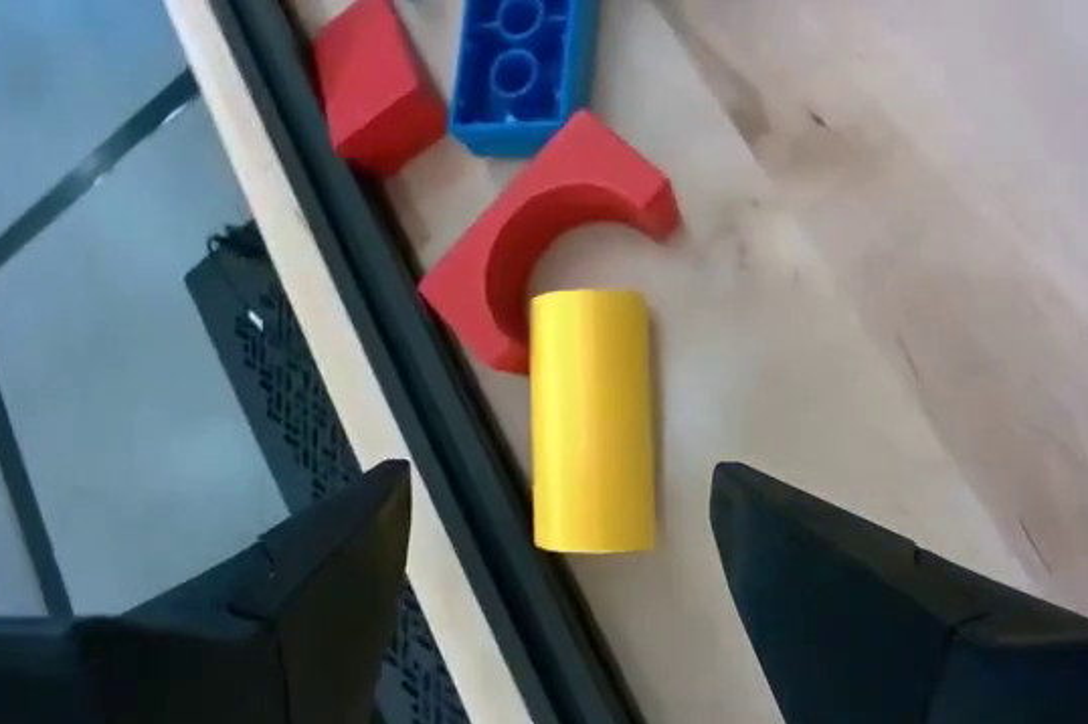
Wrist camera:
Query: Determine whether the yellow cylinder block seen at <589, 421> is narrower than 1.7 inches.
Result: Yes.
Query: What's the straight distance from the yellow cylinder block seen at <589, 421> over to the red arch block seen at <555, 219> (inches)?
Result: It comes to 2.2 inches.
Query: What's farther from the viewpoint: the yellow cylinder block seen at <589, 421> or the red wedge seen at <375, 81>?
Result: The red wedge is the farther one.
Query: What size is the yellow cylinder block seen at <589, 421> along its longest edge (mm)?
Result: Maybe 59 millimetres.
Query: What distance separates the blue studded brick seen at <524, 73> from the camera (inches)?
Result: Approximately 6.8 inches.
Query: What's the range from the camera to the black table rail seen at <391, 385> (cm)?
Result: About 17.8 centimetres from the camera.
